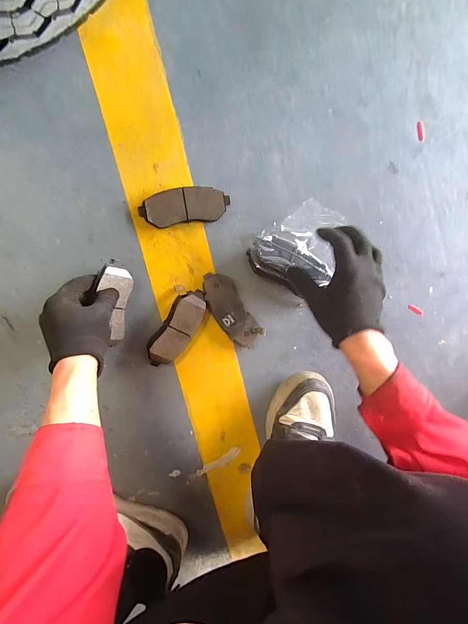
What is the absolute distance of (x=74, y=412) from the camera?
31.8 cm

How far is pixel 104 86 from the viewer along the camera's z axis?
433mm

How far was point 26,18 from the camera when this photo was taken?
338 millimetres

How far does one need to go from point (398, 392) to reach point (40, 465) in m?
0.365

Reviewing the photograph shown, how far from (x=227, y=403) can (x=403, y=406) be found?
0.870 ft

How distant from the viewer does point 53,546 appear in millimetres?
257

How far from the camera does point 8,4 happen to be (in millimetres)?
317

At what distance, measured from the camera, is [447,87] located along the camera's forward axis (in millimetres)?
489

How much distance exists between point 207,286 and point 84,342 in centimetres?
19.4

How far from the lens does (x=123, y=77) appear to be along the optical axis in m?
0.434

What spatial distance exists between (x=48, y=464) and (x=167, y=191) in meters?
0.362

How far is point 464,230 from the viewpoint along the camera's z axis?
20.52 inches

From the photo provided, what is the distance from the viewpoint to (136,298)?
18.69 inches

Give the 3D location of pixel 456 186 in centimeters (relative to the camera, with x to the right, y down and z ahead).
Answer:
(36.3, -20.5, 50.9)

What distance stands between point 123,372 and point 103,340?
0.443 feet

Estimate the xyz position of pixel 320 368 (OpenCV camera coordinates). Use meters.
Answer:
(0.144, 0.093, 0.521)

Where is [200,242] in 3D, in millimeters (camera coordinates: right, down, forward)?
(-51, -105, 474)

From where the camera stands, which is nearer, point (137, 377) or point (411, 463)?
point (411, 463)

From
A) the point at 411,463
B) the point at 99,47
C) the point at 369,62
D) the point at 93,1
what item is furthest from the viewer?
the point at 369,62

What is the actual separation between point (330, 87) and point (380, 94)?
3.13 inches

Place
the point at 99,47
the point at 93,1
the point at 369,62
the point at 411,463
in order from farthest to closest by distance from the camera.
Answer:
the point at 369,62, the point at 99,47, the point at 93,1, the point at 411,463

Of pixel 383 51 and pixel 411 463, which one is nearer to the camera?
pixel 411 463
